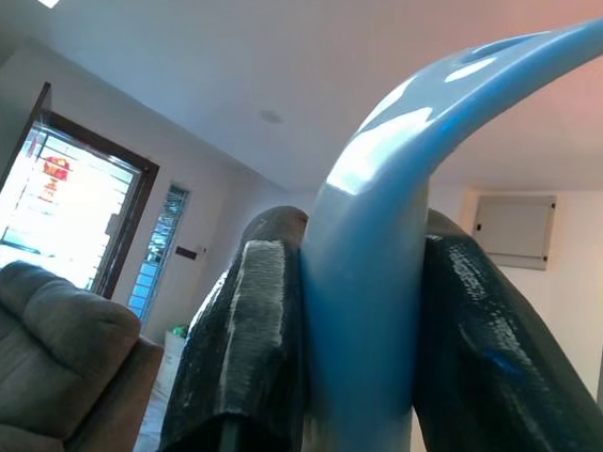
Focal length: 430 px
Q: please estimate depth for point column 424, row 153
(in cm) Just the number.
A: 6.2
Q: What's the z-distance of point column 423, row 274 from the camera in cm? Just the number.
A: 6.8
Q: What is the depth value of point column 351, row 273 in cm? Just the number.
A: 6.3
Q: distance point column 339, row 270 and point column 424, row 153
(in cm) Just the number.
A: 2.1
